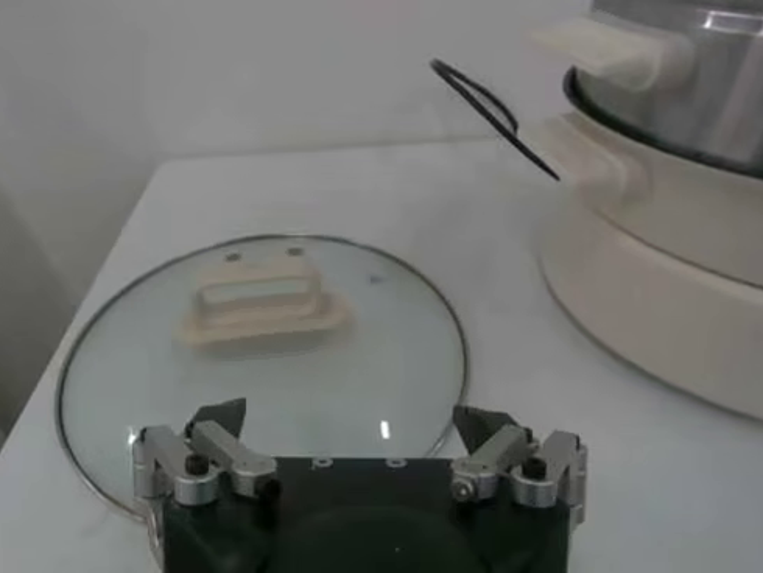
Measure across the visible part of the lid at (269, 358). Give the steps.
True span ≈ 28.4 cm
Edge pixels: (57, 399), (458, 323)
Apparent span = √((458 − 57)² + (399 − 323)²) = 408 px
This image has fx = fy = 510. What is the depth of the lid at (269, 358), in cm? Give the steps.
Distance from the camera = focal length × true span ÷ apparent span = 510 × 28.4 ÷ 408 = 35.5 cm
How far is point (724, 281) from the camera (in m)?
0.28
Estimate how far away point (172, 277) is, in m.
0.44
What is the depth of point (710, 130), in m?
0.25
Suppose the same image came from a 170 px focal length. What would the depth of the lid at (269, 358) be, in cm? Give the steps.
Distance from the camera = focal length × true span ÷ apparent span = 170 × 28.4 ÷ 408 = 11.8 cm
